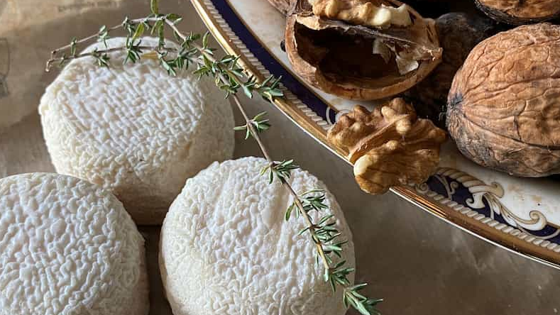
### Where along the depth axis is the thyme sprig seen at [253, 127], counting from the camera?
About 9.7 inches

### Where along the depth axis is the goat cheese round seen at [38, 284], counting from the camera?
About 9.2 inches

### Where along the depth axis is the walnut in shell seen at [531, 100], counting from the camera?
About 8.9 inches

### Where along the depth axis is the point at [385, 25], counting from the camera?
About 9.2 inches

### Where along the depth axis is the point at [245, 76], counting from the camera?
About 9.8 inches

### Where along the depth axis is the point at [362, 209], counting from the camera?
About 11.5 inches

